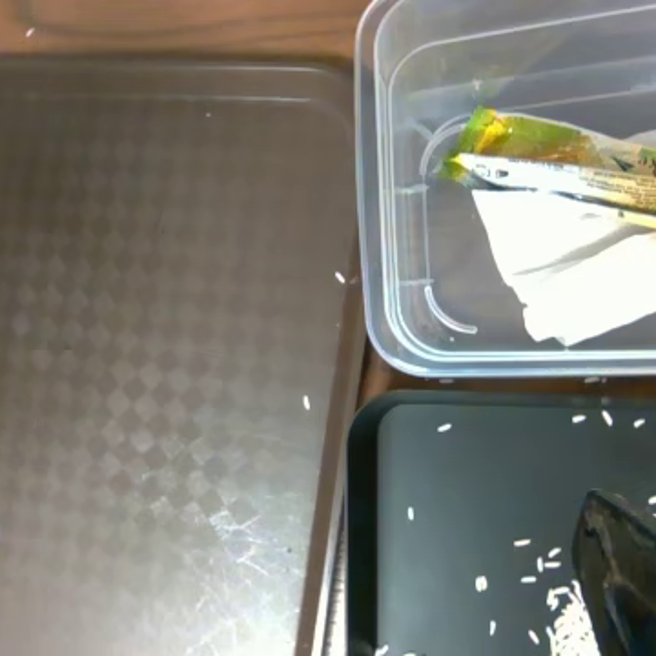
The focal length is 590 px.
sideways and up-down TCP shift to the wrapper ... 14.3 cm to the right; 2.8 cm up
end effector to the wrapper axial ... 17.4 cm
